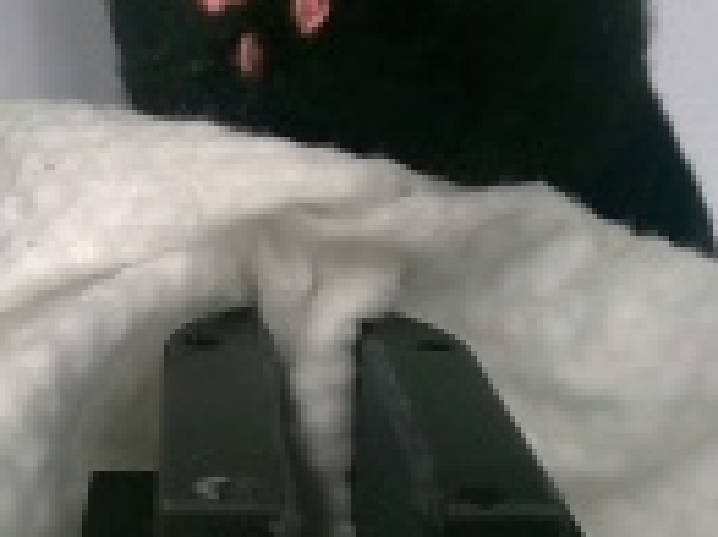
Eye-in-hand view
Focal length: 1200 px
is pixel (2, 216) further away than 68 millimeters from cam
Yep.
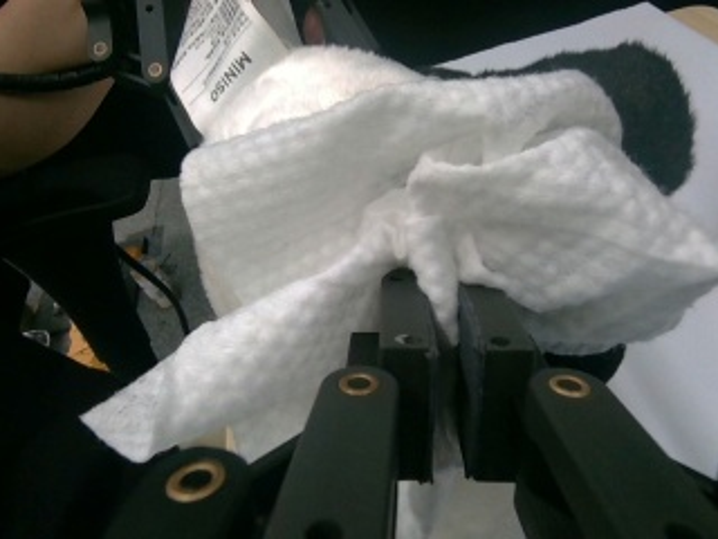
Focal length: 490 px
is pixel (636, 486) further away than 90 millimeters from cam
Nope.
